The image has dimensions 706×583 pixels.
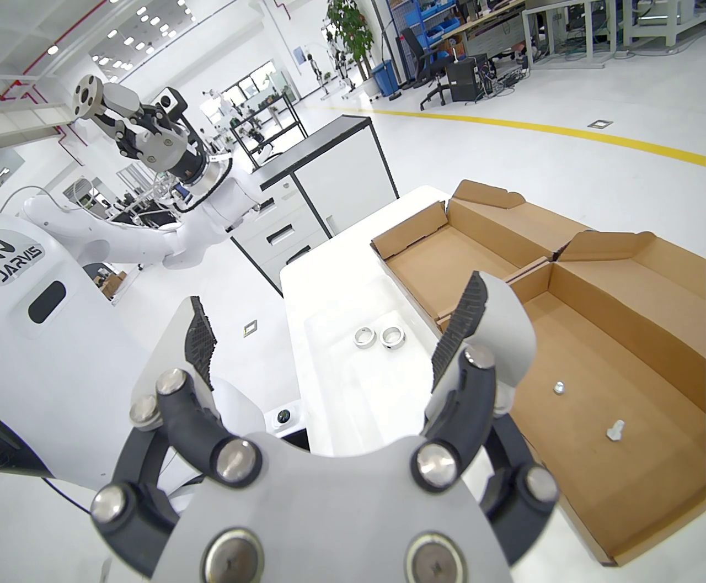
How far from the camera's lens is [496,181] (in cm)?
182.4

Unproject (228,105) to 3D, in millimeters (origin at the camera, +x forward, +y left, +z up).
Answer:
(4934, 2060, 3375)

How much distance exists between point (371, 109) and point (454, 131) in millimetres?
2519

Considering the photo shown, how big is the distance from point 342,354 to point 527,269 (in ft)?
1.240

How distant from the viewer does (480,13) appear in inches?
112.02

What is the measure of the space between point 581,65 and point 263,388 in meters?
4.150

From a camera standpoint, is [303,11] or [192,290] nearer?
[192,290]

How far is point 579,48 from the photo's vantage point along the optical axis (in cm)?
263.0

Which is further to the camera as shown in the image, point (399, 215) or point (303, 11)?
point (303, 11)

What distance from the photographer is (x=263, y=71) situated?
504.4cm

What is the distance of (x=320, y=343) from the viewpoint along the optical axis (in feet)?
2.004

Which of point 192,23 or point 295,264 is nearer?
point 295,264

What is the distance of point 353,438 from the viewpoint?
1.419ft

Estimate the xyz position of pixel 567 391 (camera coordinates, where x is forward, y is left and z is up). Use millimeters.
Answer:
(341, -317, -148)

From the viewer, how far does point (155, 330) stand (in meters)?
2.539

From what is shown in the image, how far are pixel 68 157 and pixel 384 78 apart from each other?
618.7 centimetres

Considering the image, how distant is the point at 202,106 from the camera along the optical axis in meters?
5.105

